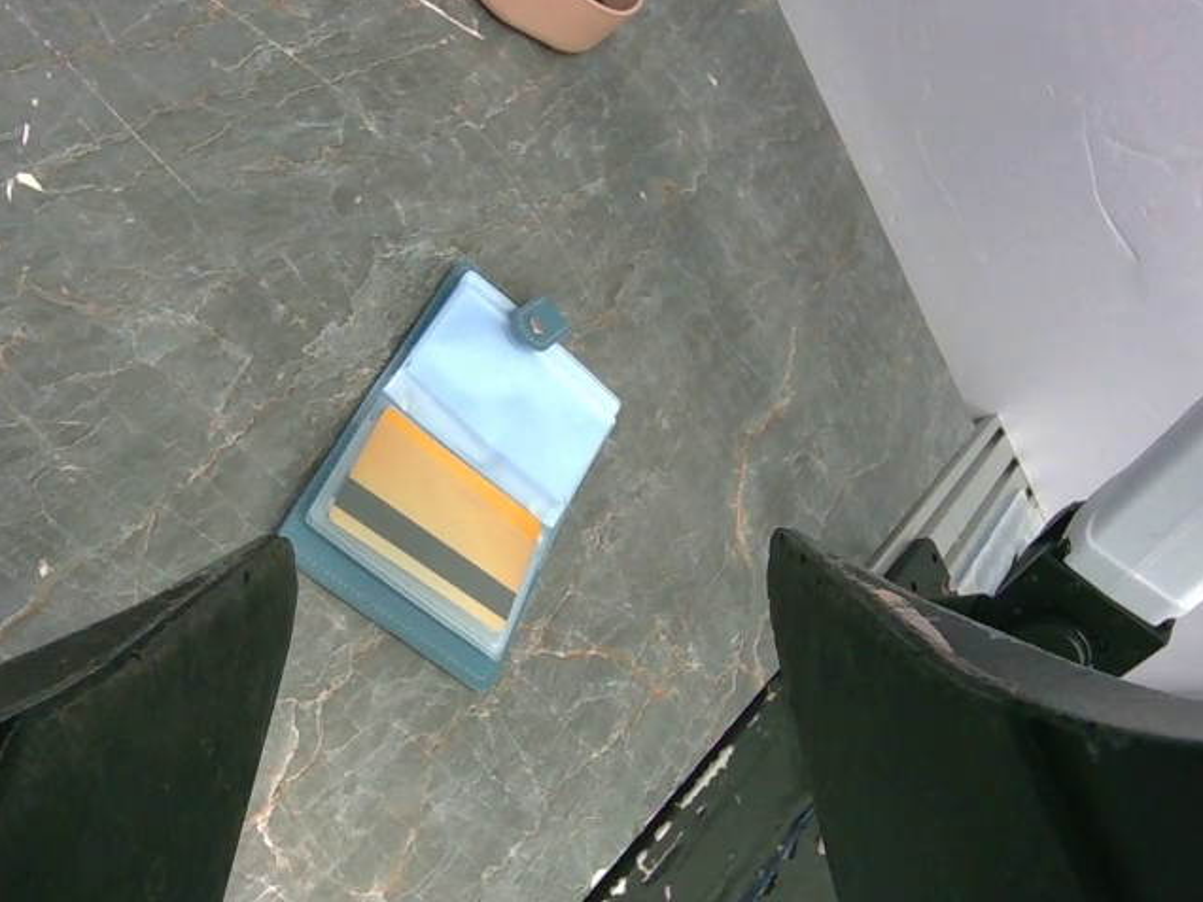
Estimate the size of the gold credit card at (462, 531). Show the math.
Actual span ≈ 8.4 cm
Edge pixels: (356, 461), (525, 573)
Span in pixels = sqrt((525 - 356)^2 + (573 - 461)^2) = 203 px
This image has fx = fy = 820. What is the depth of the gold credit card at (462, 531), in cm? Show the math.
Distance from the camera = focal length * actual span / span in pixels = 820 * 8.4 / 203 = 33.9 cm
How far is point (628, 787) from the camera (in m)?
0.36
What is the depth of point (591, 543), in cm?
38.0
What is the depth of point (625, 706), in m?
0.37
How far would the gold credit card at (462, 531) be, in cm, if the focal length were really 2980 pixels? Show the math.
Distance from the camera = focal length * actual span / span in pixels = 2980 * 8.4 / 203 = 123.3 cm
